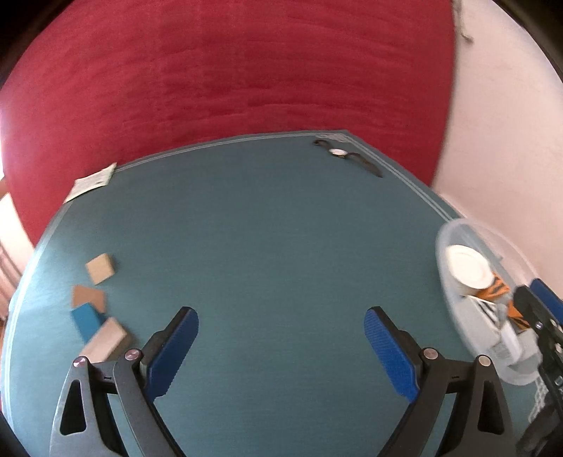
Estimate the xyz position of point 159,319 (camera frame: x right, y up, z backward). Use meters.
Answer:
(-0.109, -0.064, -0.162)

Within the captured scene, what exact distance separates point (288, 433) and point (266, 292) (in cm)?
11.9

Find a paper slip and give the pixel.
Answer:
(92, 181)

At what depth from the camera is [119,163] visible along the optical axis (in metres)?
0.424

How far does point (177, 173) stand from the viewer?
1.155ft

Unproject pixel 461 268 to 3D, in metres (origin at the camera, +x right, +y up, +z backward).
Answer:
(0.181, -0.022, -0.164)

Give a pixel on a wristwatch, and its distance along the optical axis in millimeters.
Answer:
(340,153), 393 millimeters

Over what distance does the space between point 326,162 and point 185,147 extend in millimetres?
336

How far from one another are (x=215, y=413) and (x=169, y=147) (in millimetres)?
556

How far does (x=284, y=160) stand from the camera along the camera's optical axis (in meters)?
0.377

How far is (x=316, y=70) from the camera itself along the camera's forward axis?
0.412 m

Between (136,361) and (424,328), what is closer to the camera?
(136,361)

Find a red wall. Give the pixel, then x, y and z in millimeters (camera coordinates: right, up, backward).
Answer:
[229,70], at (-125, 413, -373)

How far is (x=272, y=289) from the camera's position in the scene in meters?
0.189

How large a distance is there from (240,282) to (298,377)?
9.9cm

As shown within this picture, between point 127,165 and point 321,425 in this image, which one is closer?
point 321,425

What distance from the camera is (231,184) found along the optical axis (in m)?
0.317

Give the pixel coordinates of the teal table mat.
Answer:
(264, 229)

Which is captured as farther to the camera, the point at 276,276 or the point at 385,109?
the point at 385,109

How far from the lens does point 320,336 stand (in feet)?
0.516

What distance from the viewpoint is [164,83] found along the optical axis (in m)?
0.345
